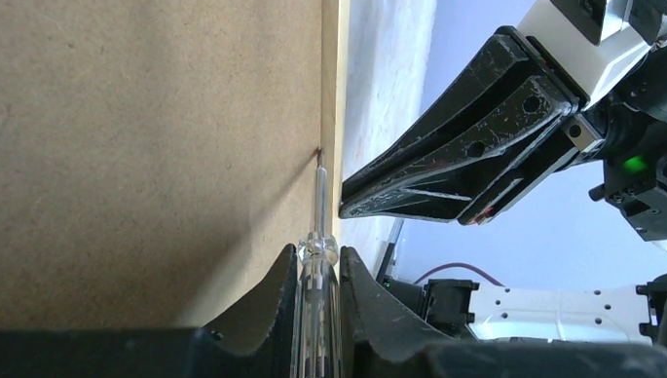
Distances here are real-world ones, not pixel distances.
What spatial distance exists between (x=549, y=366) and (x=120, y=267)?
0.09m

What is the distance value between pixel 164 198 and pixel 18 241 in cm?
3.7

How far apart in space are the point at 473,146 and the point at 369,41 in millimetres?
121

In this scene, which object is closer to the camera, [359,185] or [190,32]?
[190,32]

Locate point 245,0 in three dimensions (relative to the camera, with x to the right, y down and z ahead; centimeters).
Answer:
(-2.6, -5.5, 12.3)

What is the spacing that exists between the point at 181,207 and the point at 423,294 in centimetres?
56.1

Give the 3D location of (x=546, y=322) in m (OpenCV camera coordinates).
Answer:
(0.258, 0.163, 0.509)

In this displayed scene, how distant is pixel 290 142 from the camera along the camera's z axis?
0.18 meters

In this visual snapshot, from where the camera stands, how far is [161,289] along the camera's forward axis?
109 millimetres

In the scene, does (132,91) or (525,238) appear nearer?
(132,91)

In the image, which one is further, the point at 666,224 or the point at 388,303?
the point at 666,224

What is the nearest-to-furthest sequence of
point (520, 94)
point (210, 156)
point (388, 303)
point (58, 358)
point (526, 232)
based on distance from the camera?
point (58, 358) → point (388, 303) → point (210, 156) → point (520, 94) → point (526, 232)

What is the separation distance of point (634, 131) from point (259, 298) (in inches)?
10.15

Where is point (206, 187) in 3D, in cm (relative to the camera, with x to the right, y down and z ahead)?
(-3.6, 0.0, 12.0)

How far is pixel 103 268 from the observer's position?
87 millimetres

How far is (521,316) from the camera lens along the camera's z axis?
0.53m

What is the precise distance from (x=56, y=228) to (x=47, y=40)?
32 millimetres

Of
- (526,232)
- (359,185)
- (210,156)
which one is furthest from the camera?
(526,232)

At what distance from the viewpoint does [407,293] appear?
63.0 cm

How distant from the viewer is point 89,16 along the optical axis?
0.238ft

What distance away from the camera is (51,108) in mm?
69

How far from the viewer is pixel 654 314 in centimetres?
45.5

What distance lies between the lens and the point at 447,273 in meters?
0.97
